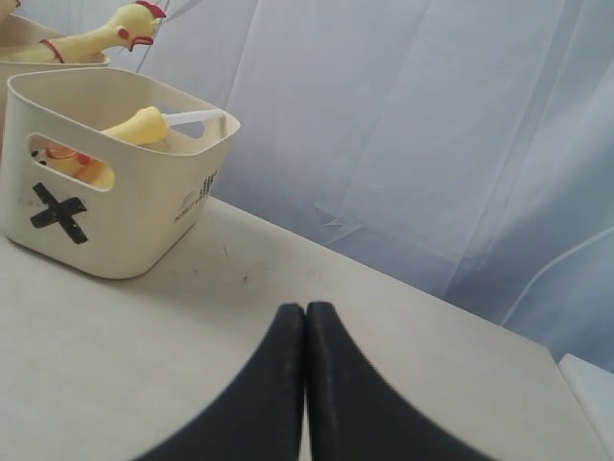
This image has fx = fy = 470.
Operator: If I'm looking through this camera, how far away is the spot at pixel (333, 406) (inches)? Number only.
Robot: 2.8
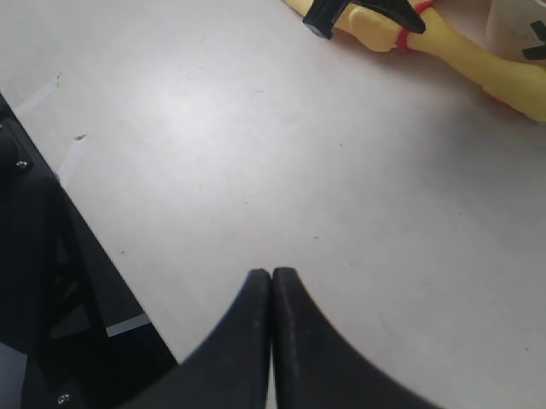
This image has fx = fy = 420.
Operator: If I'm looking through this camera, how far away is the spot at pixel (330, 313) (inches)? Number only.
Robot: 14.1
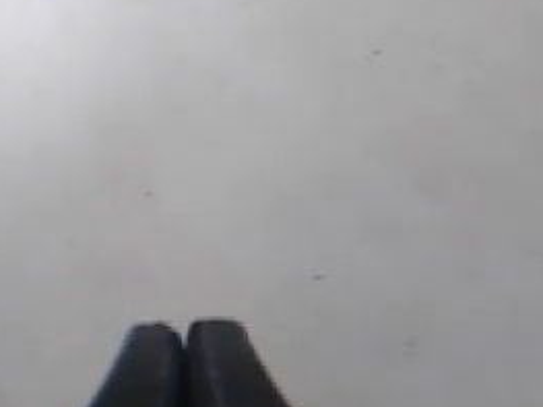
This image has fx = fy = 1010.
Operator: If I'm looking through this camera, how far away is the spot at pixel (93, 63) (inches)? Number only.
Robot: 17.3
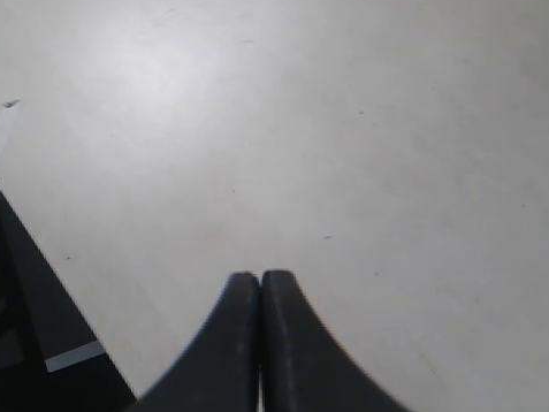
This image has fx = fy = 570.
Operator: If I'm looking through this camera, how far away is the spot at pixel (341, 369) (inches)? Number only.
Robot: 3.2
